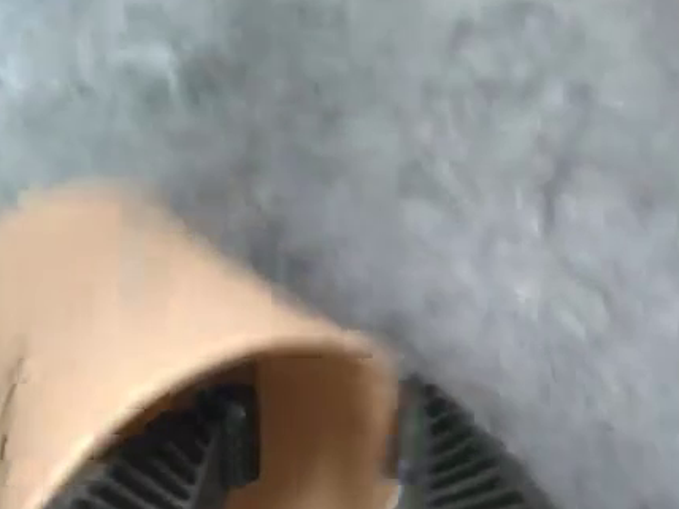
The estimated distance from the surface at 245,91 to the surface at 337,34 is 33 mm.
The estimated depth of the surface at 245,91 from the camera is 217 mm.
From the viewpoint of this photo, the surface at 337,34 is 221 mm away.
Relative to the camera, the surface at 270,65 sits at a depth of 219 mm.
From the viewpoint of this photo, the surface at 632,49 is 213 mm away.
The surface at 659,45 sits 212 mm from the camera.
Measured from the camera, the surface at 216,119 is 215 mm away.
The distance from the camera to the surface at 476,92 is 212 mm.
